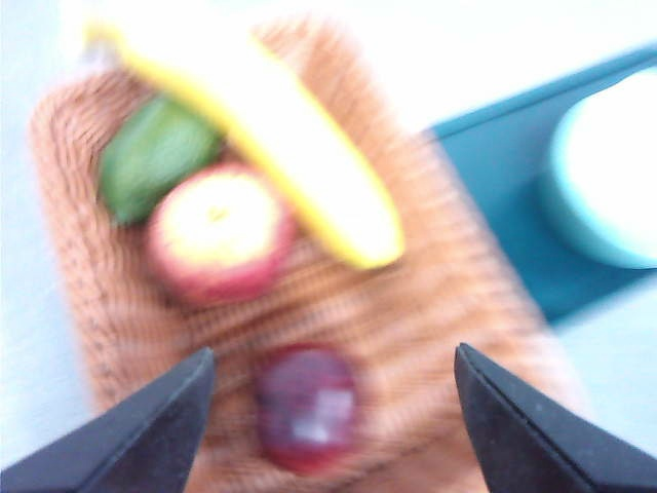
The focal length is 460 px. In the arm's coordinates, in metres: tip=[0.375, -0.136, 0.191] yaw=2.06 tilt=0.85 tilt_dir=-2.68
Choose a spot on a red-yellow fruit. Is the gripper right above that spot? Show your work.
Red-yellow fruit: at (220, 233)
Where the gripper would land: (333, 417)
Error right in the picture ≈ -0.054 m
Error up in the picture ≈ 0.081 m
Picture right, in the arm's axes = (cos(yaw), sin(yaw)) = (cos(2.06), sin(2.06)) = (-0.470, 0.883)
Picture up, in the arm's axes = (-sin(yaw), cos(yaw)) = (-0.883, -0.470)
Move = error right * picture right + error up * picture up = -0.054 * (-0.470, 0.883) + 0.081 * (-0.883, -0.470) = (-0.046, -0.086) m
Goal = tip + move = (0.375, -0.136) + (-0.046, -0.086) = (0.329, -0.222) m
Length of the move = sqrt((-0.046)^2 + (-0.086)^2) = 0.098 m
Lined up (within 0.02 m)? 0.098 >= 0.02, so no
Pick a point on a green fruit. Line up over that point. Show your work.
Green fruit: at (165, 143)
Where the gripper would land: (333, 417)
Error right in the picture ≈ -0.092 m
Error up in the picture ≈ 0.142 m
Picture right, in the arm's axes = (cos(yaw), sin(yaw)) = (cos(2.06), sin(2.06)) = (-0.470, 0.883)
Picture up, in the arm's axes = (-sin(yaw), cos(yaw)) = (-0.883, -0.470)
Move = error right * picture right + error up * picture up = -0.092 * (-0.470, 0.883) + 0.142 * (-0.883, -0.470) = (-0.082, -0.148) m
Goal = tip + move = (0.375, -0.136) + (-0.082, -0.148) = (0.293, -0.284) m
Length of the move = sqrt((-0.082)^2 + (-0.148)^2) = 0.169 m
Lined up before the move (within 0.02 m)? 0.169 >= 0.02, so no
